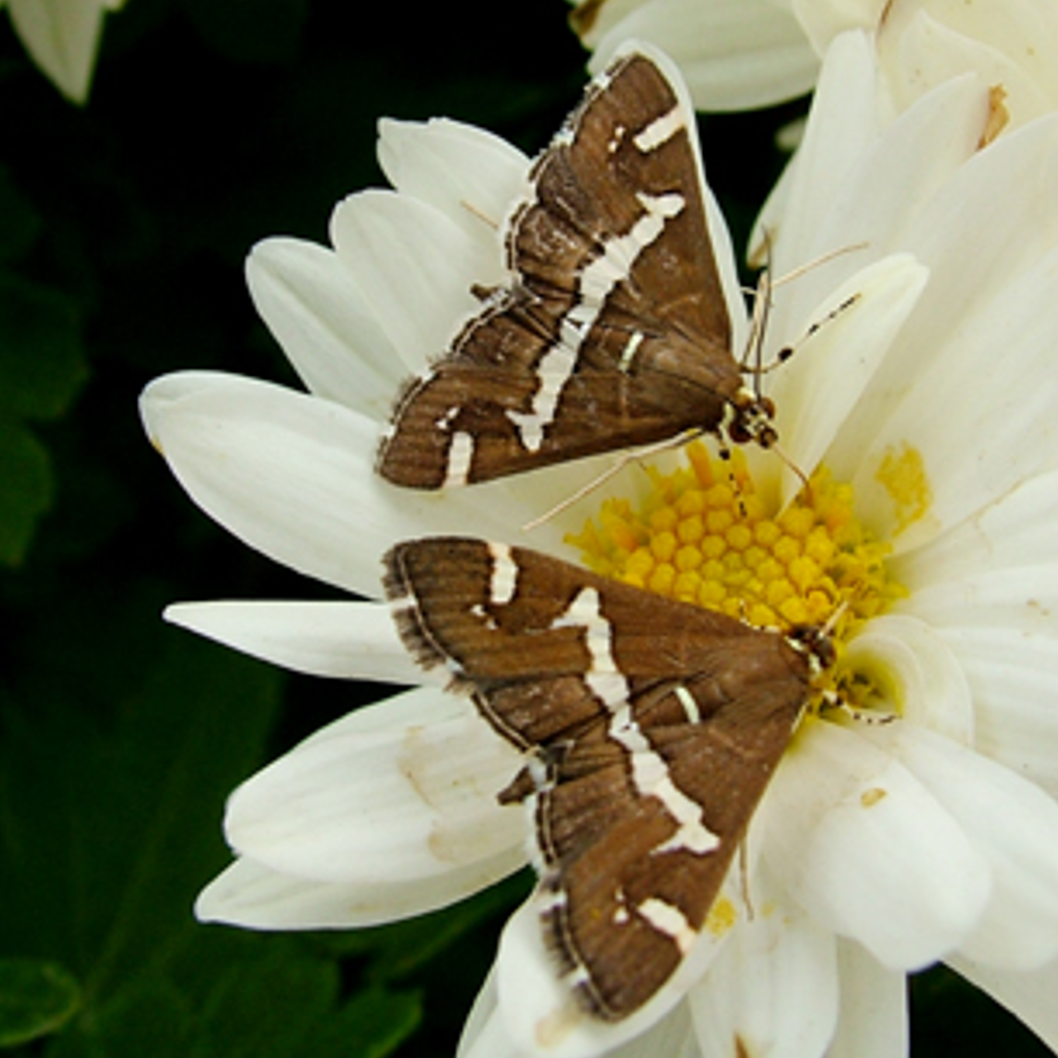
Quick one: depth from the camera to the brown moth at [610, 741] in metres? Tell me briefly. About 0.109 m.
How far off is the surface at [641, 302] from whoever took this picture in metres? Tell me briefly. The depth is 0.121 m.
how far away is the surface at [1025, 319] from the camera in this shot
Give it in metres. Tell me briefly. About 0.118 m.
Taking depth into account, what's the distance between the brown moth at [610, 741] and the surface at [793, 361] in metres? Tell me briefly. Approximately 0.025 m.
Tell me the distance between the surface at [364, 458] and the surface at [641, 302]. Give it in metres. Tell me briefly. Close to 0.015 m.
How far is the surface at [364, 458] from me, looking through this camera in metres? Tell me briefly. Around 0.123 m.
